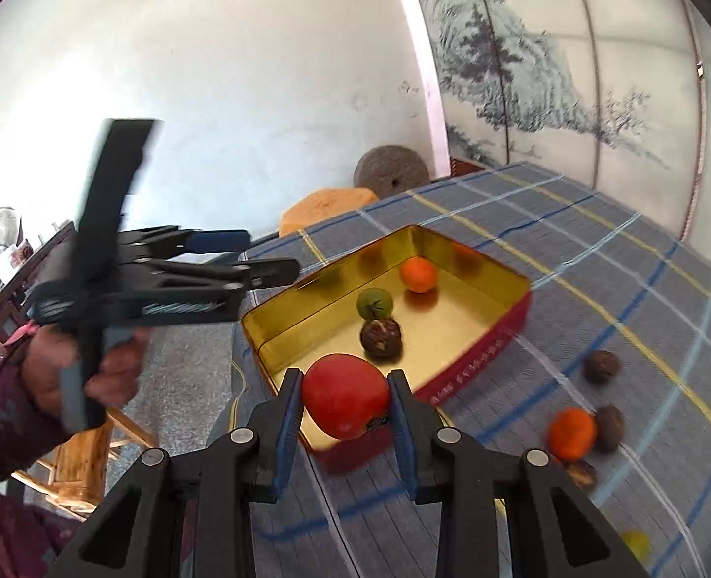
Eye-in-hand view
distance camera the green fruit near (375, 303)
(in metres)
0.294 m

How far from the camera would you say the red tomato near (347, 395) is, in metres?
0.103 m

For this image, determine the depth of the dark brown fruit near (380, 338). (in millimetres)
269 mm

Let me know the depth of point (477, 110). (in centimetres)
126.8 cm

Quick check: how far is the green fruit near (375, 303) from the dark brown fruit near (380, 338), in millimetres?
40 mm

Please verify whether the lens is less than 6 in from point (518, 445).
nope

